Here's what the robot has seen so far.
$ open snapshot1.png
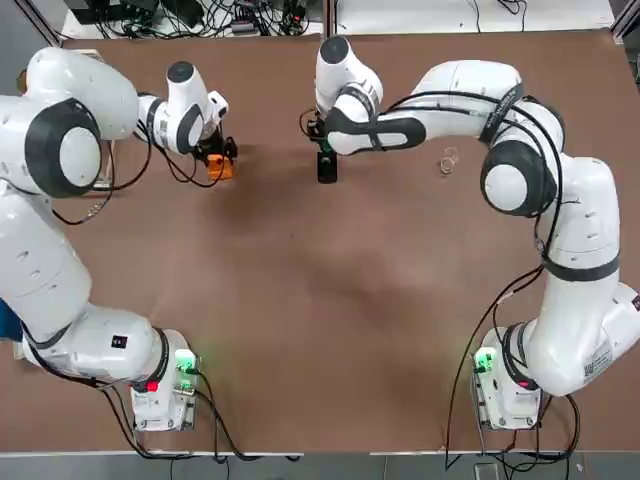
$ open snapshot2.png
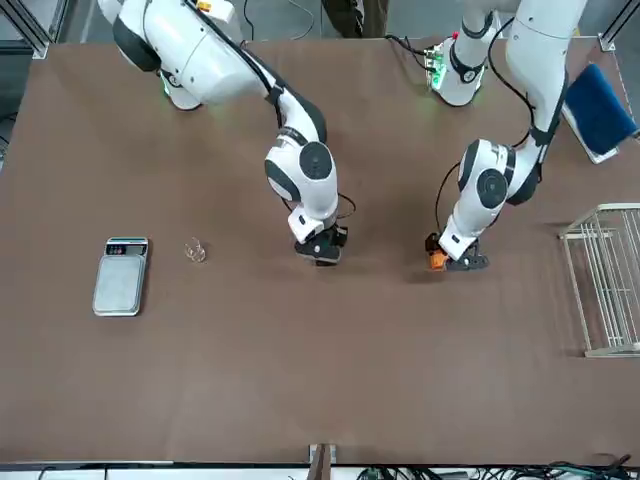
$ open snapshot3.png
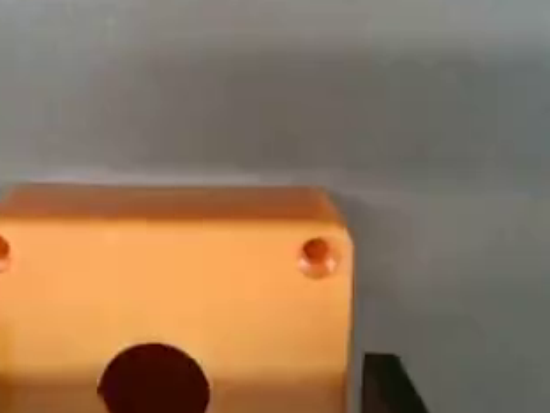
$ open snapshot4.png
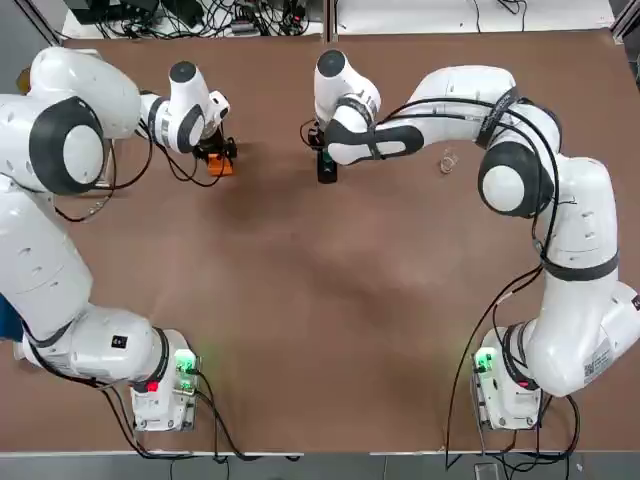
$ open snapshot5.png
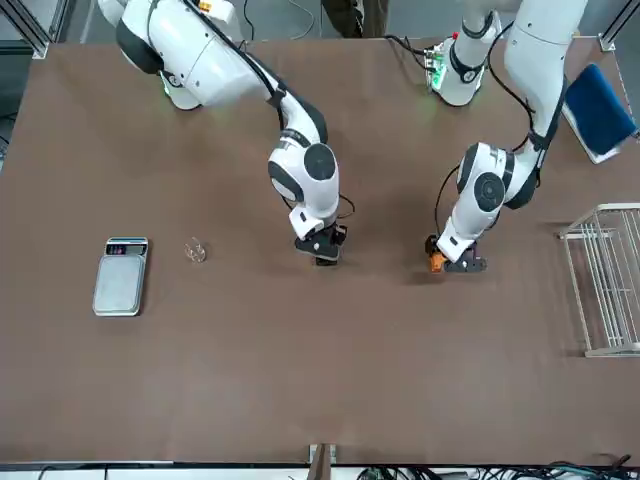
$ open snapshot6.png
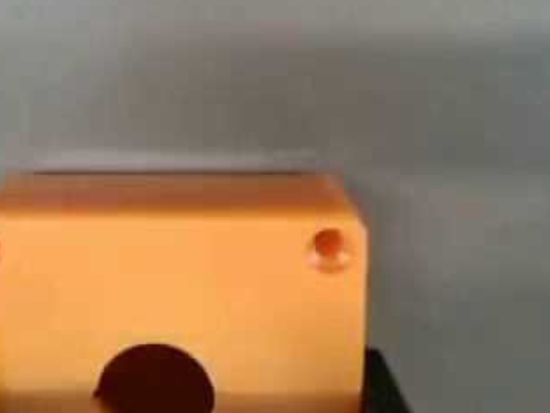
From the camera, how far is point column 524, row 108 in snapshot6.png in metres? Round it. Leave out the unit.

0.16

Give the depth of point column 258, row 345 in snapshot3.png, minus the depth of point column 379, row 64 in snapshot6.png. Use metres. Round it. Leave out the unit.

-0.02

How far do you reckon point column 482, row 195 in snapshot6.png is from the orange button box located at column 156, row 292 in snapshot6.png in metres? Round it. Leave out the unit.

0.08

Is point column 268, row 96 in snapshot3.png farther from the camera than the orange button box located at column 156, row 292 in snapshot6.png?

Yes.

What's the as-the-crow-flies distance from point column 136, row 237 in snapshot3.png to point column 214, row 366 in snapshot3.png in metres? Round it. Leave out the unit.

0.03

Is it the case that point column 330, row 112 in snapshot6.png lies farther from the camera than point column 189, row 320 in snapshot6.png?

Yes.

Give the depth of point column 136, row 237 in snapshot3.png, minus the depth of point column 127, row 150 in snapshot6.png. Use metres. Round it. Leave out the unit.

-0.03

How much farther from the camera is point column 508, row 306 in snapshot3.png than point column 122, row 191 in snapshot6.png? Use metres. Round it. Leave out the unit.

0.04

